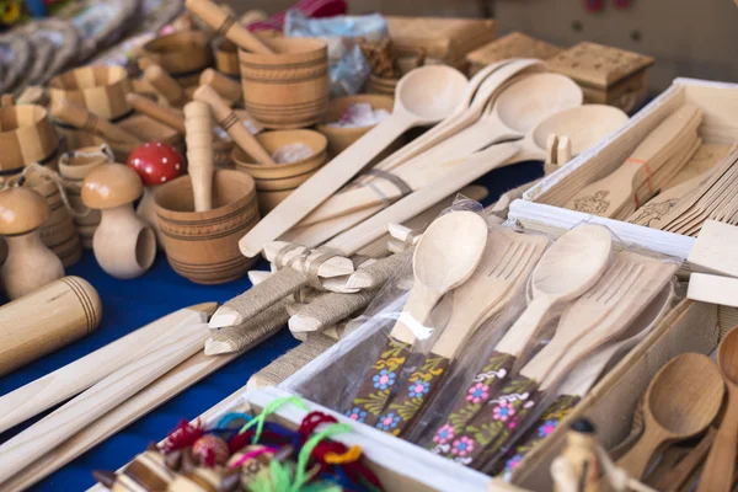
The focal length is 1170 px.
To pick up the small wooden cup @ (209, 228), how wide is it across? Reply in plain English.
Approximately 100 mm.
